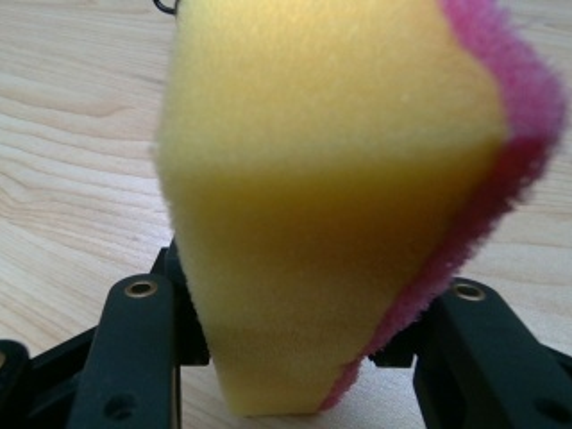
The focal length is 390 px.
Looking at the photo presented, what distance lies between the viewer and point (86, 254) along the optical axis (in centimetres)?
15.0

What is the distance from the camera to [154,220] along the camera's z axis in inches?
6.34

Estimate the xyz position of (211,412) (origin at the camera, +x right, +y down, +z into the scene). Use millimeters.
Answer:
(-23, 62, 119)

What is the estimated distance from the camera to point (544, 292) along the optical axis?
0.147 metres

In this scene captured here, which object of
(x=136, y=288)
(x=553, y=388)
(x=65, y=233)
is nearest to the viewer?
(x=553, y=388)

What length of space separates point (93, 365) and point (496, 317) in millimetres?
66

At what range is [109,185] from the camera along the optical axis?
6.77 inches

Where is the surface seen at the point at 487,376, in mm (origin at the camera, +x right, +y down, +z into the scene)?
(27, 22, 55)

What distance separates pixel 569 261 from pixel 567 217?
0.072 ft

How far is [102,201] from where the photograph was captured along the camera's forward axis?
166 mm

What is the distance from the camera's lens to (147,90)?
0.700 feet

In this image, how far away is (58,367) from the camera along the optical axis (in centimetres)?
6.3

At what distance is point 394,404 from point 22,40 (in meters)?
0.302

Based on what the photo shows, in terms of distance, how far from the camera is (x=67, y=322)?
134 mm

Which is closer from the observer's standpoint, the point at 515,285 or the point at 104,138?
the point at 515,285

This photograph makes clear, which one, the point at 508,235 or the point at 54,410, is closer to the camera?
the point at 54,410

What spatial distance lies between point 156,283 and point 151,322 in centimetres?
1.2

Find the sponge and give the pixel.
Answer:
(336, 170)
